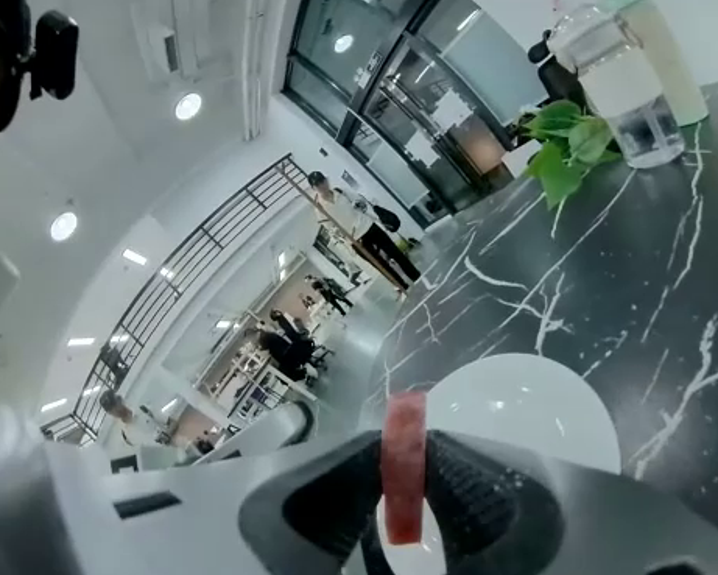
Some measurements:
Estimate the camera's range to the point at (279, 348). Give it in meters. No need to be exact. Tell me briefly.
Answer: In camera coordinates, the point at (279, 348) has a depth of 3.15 m.
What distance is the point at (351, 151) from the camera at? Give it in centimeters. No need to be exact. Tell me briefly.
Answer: The point at (351, 151) lies at roughly 448 cm from the camera.
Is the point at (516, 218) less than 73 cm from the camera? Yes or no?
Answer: Yes.
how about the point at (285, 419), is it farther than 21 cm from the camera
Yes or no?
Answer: No.
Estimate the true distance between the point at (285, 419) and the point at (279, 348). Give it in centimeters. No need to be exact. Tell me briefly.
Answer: The point at (285, 419) and the point at (279, 348) are 327 cm apart.
